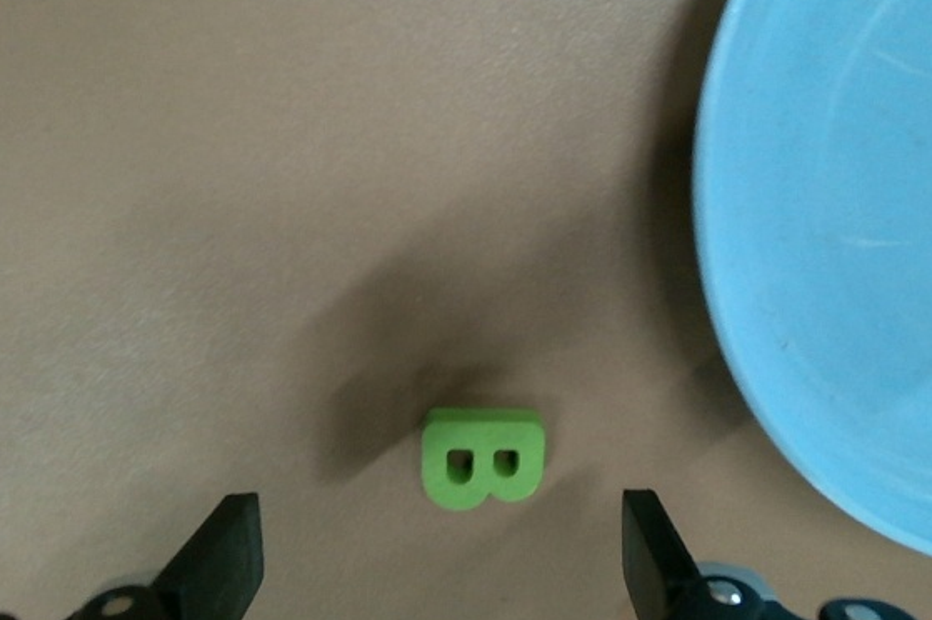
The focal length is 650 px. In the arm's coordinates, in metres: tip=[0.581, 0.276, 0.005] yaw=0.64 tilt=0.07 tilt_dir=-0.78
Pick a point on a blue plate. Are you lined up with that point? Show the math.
Blue plate: pixel (881, 234)
Going straight down, the gripper lands at: (442, 498)
Gap right in the picture: about 0.110 m
Gap up in the picture: about 0.068 m
Picture right, in the arm's axes = (cos(yaw), sin(yaw)) = (cos(0.64), sin(0.64)) = (0.802, 0.597)
Picture up, in the arm's axes = (-sin(yaw), cos(yaw)) = (-0.597, 0.802)
Move = gap right * picture right + gap up * picture up = 0.110 * (0.802, 0.597) + 0.068 * (-0.597, 0.802) = (0.048, 0.120) m
New position = tip + move = (0.581, 0.276) + (0.048, 0.120) = (0.629, 0.396) m
Length of the move = sqrt(0.048^2 + 0.120^2) = 0.129 m
Lined up (within 0.02 m)? 0.129 >= 0.02, so no
